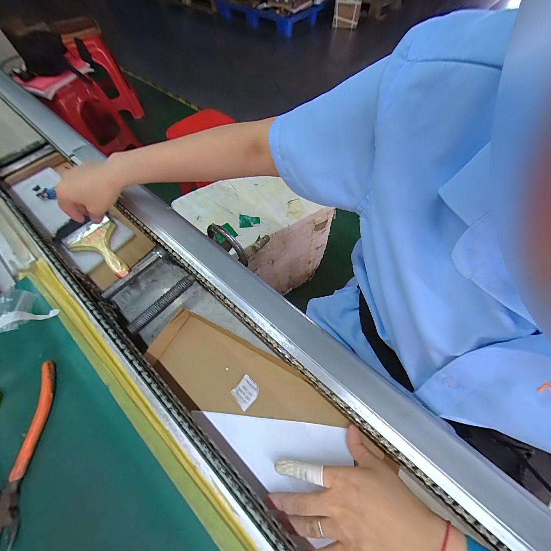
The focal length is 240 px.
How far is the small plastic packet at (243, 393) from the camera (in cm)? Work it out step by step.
Edge pixels: (255, 381), (236, 403)
True size across the line of sight: about 4.1 cm
Apparent size = sqrt((255 - 236)^2 + (403 - 381)^2) = 29 px
Depth = focal length * true size / apparent size = 240 * 4.1 / 29 = 33.9 cm
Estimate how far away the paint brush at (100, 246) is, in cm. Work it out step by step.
Edge pixels: (65, 238), (129, 272)
True size across the line of sight: about 14.0 cm
Apparent size = sqrt((129 - 65)^2 + (272 - 238)^2) = 72 px
Depth = focal length * true size / apparent size = 240 * 14.0 / 72 = 46.7 cm
